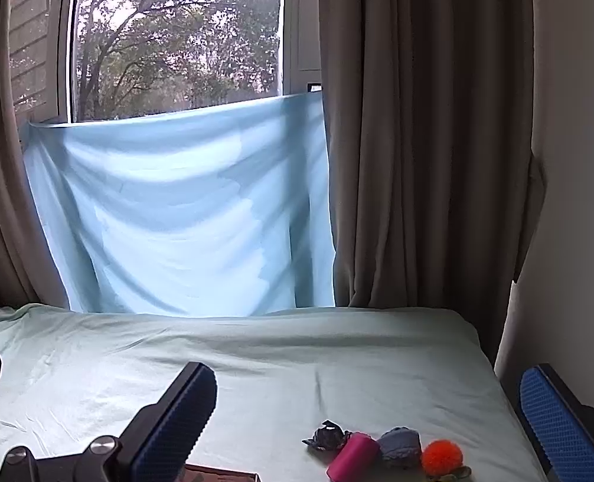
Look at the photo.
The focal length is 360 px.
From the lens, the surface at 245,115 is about 105 cm away.
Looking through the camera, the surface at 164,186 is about 113 cm away.
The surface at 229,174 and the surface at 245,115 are 19 cm apart.
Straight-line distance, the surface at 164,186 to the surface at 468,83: 95 cm.
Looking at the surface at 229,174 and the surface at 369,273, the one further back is the surface at 229,174.
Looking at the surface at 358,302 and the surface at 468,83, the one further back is the surface at 358,302.
